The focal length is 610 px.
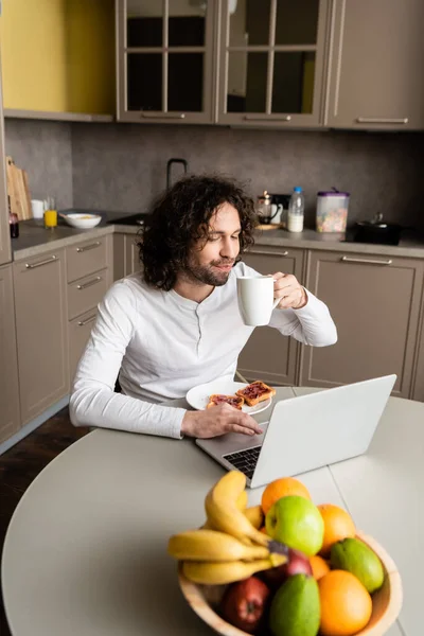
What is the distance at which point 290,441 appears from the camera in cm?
105

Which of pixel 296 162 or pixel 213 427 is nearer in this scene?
pixel 213 427

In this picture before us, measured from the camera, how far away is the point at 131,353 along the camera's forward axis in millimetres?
1631

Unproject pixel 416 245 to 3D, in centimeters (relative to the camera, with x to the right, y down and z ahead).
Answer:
(103, -37, 311)

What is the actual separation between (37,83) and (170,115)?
746 millimetres

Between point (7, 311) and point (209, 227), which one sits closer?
point (209, 227)

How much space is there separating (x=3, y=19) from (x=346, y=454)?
2.82 meters

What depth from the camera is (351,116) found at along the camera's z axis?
3.19 m

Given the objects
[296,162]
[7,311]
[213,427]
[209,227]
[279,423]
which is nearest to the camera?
[279,423]

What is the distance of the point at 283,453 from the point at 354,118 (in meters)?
2.55

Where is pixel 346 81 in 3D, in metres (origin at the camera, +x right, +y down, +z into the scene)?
(0.69, -1.21, 3.15)

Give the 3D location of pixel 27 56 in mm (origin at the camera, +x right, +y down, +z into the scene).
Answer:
(-986, -1393, 3273)

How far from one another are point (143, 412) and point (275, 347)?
87.4 inches

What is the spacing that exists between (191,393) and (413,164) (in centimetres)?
264

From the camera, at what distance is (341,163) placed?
3.63m

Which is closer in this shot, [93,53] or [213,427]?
[213,427]

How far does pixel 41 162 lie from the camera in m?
3.72

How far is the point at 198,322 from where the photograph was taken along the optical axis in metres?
1.65

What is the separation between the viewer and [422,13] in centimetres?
296

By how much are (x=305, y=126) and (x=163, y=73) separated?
87 centimetres

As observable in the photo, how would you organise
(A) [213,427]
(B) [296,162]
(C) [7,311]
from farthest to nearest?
(B) [296,162], (C) [7,311], (A) [213,427]

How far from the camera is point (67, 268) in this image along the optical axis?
3.09 m

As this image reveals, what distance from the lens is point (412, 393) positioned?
321cm
